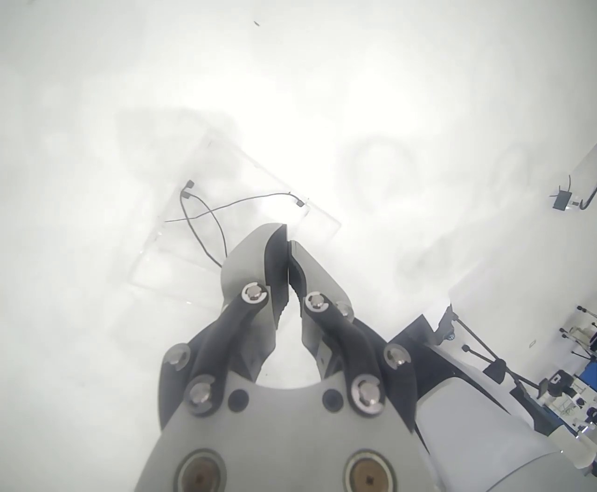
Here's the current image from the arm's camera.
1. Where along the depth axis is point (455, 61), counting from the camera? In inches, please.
6.6 in
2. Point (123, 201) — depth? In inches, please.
5.6 in
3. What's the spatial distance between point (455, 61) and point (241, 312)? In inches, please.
9.8 in
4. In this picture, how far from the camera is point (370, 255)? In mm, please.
224 mm
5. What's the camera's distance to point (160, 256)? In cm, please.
16.3 cm
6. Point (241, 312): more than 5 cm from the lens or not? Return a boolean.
True
